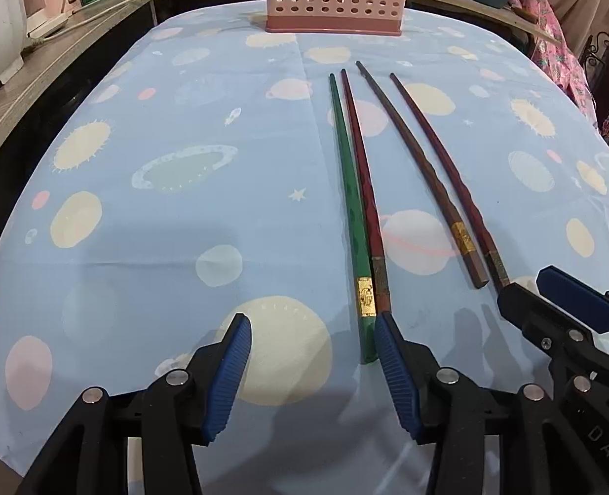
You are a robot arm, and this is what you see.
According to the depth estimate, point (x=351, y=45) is 29 cm from the camera.
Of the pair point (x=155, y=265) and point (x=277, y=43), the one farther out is point (x=277, y=43).
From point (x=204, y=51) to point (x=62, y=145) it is 19 cm.
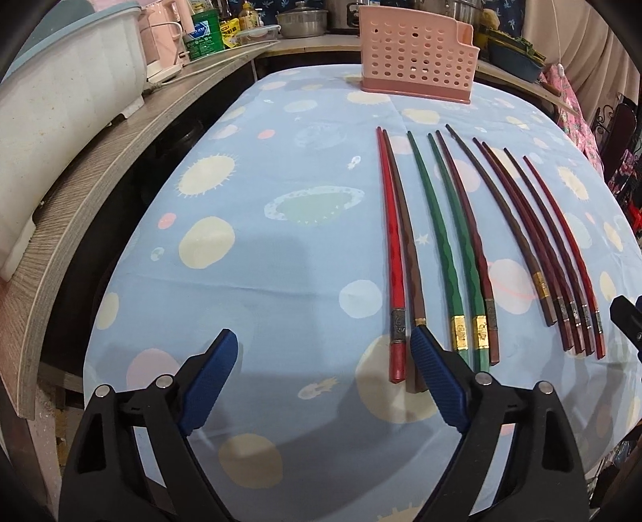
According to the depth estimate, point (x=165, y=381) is 6 cm from the camera.
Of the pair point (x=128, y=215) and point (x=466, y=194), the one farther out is point (x=128, y=215).
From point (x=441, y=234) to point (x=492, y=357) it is 9 cm.
